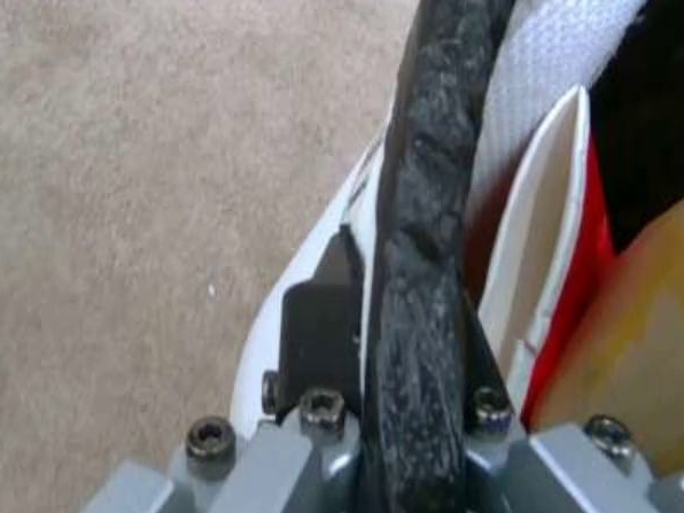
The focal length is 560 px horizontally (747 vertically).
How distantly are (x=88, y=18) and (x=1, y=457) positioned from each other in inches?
13.83

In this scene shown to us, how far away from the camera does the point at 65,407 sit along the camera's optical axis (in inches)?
16.36

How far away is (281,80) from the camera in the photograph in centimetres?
63.1

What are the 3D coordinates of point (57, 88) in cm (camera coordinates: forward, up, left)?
(52.8, 12.1, 27.5)

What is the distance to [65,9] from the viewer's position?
570 mm

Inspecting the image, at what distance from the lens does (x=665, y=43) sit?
0.604ft

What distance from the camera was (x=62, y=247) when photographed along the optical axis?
0.47m

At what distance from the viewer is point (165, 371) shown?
453mm

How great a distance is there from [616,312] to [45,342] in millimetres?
416

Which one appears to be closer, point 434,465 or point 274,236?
point 434,465

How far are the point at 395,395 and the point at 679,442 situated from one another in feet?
0.27

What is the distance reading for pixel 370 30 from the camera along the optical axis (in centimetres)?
71.9

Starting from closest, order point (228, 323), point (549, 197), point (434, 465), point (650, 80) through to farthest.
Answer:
1. point (434, 465)
2. point (549, 197)
3. point (650, 80)
4. point (228, 323)

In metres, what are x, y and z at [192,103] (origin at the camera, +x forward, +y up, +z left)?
(0.575, 0.118, 0.157)

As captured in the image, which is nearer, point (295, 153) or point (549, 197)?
point (549, 197)

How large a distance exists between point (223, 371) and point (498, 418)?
0.40m

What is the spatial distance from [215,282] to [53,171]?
0.538 feet

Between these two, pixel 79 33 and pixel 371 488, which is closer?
pixel 371 488

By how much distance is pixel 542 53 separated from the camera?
147 mm

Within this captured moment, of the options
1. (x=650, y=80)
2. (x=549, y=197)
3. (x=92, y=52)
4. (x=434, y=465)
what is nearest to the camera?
(x=434, y=465)

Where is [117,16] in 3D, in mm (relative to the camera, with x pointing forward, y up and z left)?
(591, 192, 242)

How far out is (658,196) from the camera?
0.21m

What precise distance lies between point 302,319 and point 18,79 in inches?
20.58
